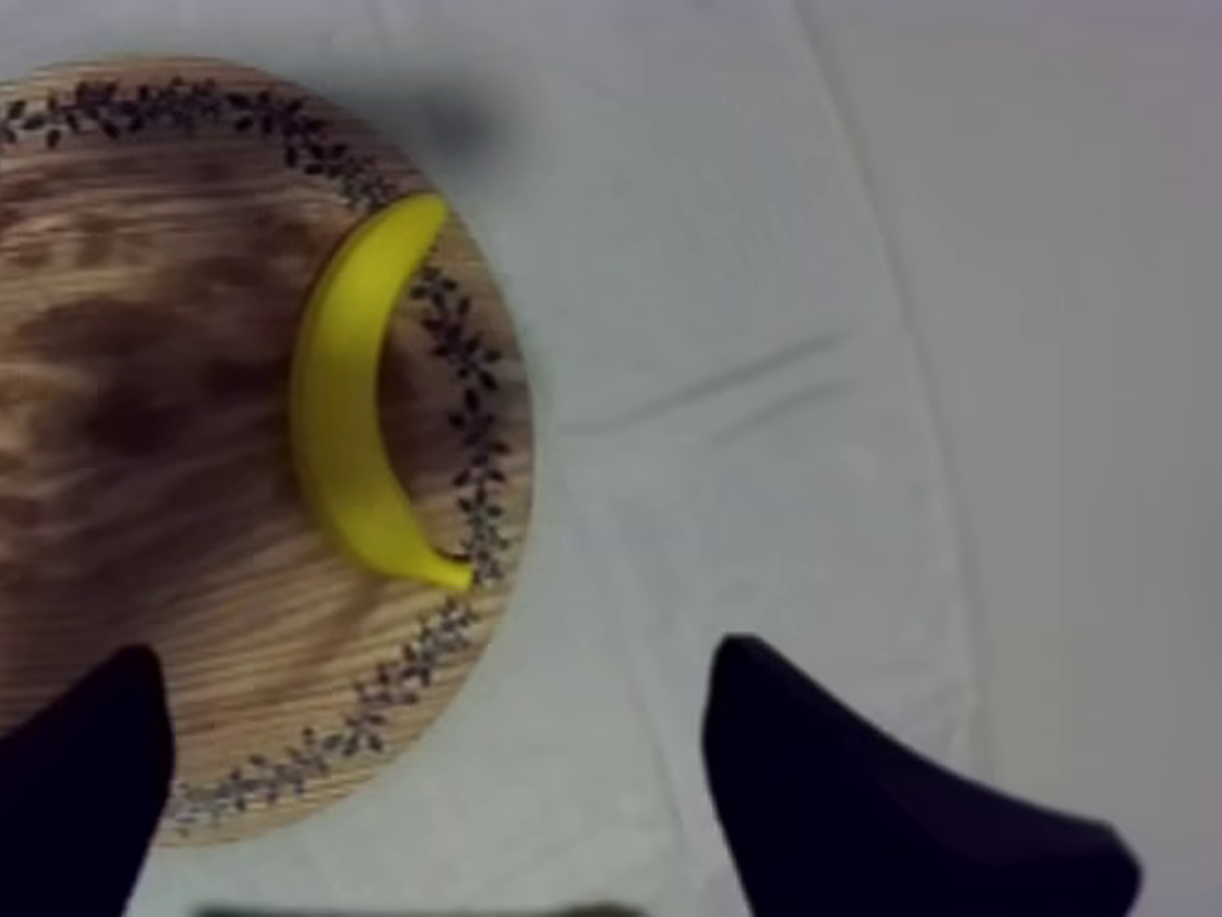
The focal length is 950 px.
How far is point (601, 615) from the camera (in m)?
0.40
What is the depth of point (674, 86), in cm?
39.4
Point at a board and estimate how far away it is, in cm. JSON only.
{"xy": [45, 415], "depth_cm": 32.7}
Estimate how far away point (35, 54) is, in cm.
31.4
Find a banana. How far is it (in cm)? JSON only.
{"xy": [357, 403], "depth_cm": 32.9}
